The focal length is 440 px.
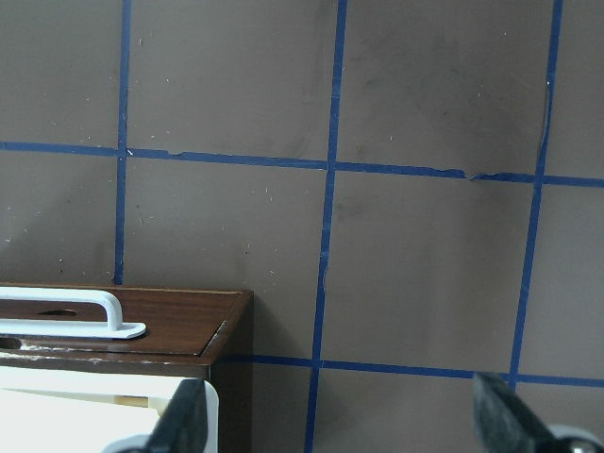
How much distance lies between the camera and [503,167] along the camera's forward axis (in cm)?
49.9

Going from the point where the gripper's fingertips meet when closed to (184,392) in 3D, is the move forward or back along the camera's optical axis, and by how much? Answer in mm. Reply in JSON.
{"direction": "back", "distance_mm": 27}

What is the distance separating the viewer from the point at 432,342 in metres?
0.524

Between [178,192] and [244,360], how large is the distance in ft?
0.696

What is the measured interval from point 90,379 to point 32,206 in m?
0.300

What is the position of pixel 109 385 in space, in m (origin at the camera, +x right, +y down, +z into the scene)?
(-0.136, 0.110, 0.307)

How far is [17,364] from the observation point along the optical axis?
1.048ft

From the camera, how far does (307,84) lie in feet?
1.623

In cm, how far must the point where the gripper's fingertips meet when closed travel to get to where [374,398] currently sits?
41.0

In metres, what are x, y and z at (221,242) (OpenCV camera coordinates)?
(-0.097, 0.016, 0.518)

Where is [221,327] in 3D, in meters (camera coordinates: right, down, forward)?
(-0.075, 0.090, 0.400)

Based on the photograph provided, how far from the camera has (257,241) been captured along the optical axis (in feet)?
1.695

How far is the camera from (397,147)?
500mm

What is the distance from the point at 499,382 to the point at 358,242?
0.379 metres

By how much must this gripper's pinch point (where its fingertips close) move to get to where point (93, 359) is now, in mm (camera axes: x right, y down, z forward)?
(-166, 39, 161)

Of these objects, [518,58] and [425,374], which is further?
[425,374]

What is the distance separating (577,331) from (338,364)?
0.938 feet

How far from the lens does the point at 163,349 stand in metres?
0.344

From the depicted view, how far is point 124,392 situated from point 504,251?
42.3cm

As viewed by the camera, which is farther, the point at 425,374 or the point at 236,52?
the point at 425,374

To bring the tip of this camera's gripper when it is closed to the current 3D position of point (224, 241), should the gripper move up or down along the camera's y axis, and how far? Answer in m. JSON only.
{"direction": "up", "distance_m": 0.042}

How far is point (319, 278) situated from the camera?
0.520m

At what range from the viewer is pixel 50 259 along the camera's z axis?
1.727ft

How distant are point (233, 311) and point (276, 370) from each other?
0.129 m
